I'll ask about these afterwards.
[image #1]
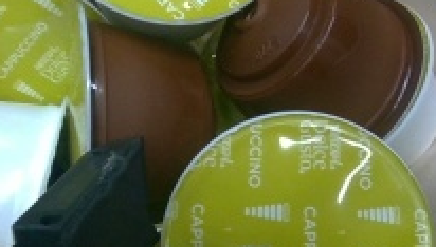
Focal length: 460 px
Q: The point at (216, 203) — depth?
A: It's roughly 9.1 cm from the lens.
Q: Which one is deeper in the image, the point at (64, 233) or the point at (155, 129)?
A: It would be the point at (155, 129).
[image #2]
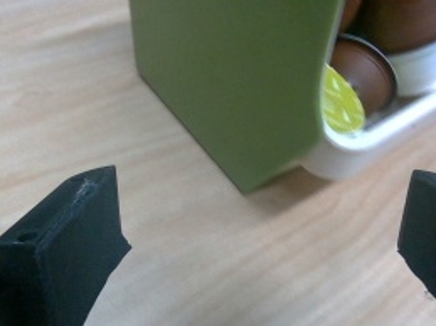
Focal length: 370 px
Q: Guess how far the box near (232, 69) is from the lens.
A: That's 14.8 cm.
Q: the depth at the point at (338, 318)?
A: Approximately 14.9 cm.
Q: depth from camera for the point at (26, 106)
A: Maybe 21.7 cm.
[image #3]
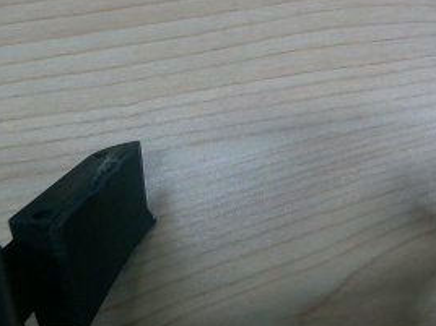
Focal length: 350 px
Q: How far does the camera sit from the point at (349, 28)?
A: The point at (349, 28) sits about 12.6 cm away.
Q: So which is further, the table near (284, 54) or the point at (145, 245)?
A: The table near (284, 54) is further away.
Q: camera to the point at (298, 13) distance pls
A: The depth is 13.2 cm.
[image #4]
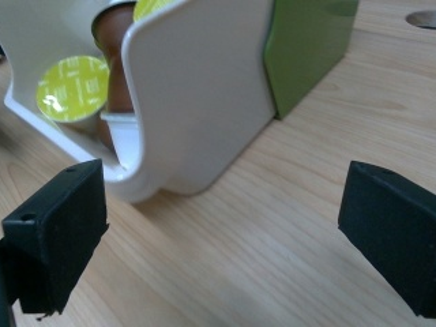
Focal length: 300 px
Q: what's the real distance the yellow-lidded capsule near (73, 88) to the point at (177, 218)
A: Roughly 11.0 cm in a straight line.
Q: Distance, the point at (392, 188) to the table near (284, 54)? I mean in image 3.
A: 6.0 cm or so.
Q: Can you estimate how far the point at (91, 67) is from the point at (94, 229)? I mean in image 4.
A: Estimated: 15.2 cm.
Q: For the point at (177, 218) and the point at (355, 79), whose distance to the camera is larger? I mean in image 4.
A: Probably the point at (355, 79).
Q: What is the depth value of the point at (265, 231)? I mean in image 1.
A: Roughly 8.9 cm from the viewpoint.
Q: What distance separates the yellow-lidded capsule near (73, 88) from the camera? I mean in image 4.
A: I'd estimate 18.7 cm.
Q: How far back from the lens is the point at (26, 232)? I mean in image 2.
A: It's roughly 6.9 cm from the lens.
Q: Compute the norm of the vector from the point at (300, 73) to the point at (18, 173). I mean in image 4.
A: 22.2 cm or so.
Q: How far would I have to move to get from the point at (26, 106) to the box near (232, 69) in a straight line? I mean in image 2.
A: I'd say 13.7 cm.
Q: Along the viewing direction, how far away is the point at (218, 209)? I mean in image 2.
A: I'd say 18.0 cm.
